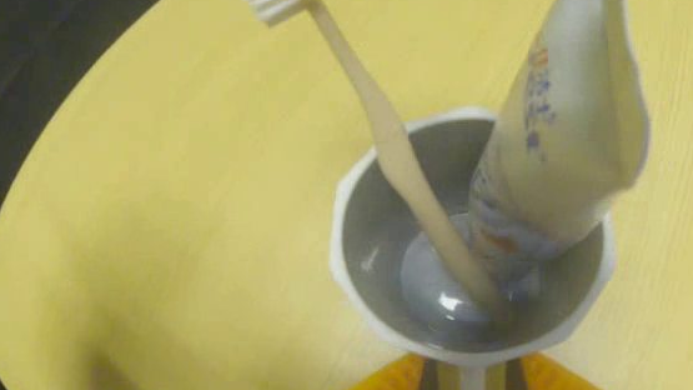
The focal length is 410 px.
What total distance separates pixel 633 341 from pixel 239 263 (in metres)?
0.226

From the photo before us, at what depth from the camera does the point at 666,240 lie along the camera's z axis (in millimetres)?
164

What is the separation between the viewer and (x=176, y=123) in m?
0.298

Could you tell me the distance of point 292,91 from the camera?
10.73 inches

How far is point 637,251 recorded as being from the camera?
0.554 ft

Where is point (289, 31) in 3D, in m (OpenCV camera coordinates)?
(-0.054, -0.145, 0.300)

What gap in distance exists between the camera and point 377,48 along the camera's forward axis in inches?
10.51

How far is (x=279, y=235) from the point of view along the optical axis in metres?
0.233

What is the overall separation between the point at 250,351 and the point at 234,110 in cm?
18.2

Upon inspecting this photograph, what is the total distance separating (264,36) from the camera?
1.006 feet

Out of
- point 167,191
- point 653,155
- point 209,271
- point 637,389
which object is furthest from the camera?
point 167,191

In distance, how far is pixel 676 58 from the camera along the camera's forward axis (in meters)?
0.198

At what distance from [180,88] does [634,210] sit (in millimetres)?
350

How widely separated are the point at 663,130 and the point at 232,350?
305mm

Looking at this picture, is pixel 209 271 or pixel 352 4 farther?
pixel 352 4

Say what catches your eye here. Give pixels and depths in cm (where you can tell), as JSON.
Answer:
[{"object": "white toothpaste tube", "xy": [562, 121]}, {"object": "wooden desktop", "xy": [169, 221], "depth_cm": 26.5}, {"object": "beige toothbrush", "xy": [368, 96]}, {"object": "white cup", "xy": [368, 290]}]

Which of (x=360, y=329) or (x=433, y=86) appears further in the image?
(x=433, y=86)

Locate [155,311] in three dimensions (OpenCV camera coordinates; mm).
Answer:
(-139, 89, 246)
